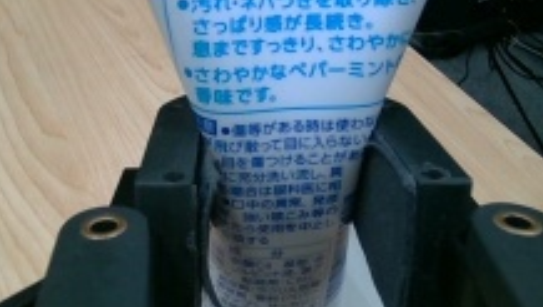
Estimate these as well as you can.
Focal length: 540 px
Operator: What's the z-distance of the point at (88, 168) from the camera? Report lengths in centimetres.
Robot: 36.7 cm, roughly.
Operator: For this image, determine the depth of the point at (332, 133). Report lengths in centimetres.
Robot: 8.6 cm.
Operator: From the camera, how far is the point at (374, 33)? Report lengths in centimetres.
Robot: It's roughly 7.8 cm from the lens.
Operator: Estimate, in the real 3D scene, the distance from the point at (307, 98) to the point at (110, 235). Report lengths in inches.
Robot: Around 1.4 in, point to point.
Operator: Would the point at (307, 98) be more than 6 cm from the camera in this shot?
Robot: yep
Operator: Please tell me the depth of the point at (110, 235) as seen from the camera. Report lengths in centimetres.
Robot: Approximately 6.7 cm.
